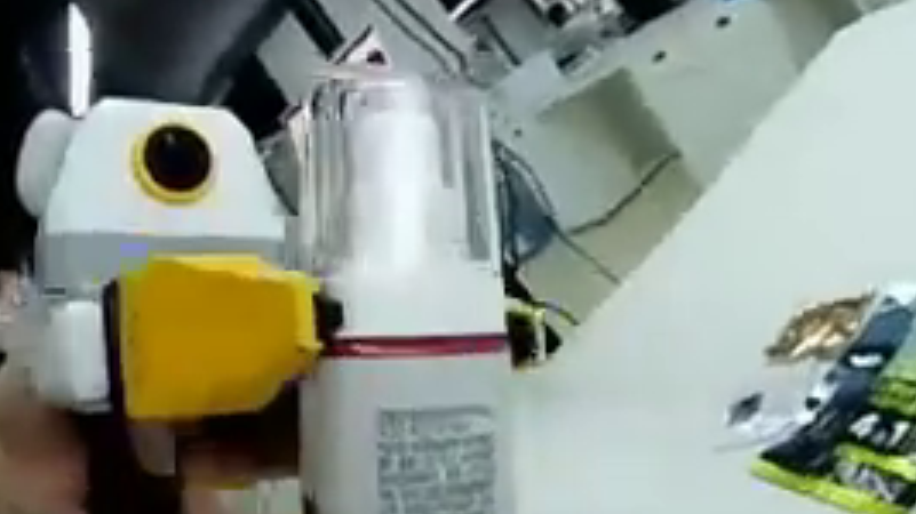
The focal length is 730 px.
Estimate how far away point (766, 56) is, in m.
2.47
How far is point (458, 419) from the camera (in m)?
0.10
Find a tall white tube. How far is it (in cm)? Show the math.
Pixel: (403, 402)
Edge pixels: (302, 460), (504, 453)
Span in the image = √((504 - 302)² + (460 - 453)²) = 202 px
Physical span ≈ 2.9 cm
Distance from the camera = focal length × physical span / span in the image = 730 × 2.9 / 202 = 10.5 cm
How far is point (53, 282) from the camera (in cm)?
18.9
